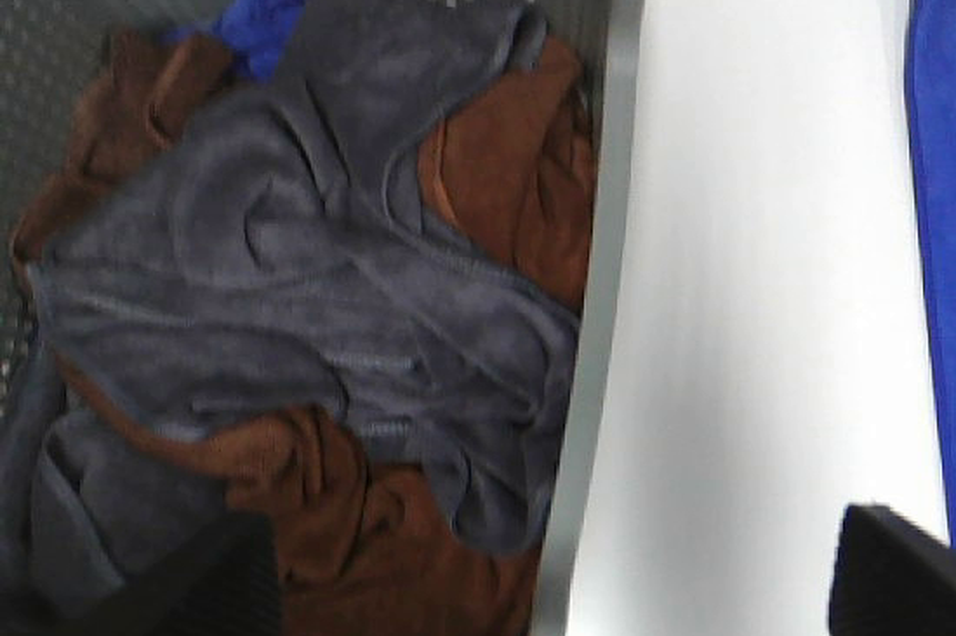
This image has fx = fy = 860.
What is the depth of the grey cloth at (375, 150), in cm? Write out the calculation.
Actual size ≈ 20.7 cm
Edges: (284, 406), (429, 2)
Size in pixels = √((429 − 284)² + (406 − 2)²) = 429 px
Depth = focal length × actual size / size in pixels = 860 × 20.7 / 429 = 41.5 cm
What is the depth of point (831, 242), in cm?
44.5
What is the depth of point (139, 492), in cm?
36.5
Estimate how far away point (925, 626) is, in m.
0.10
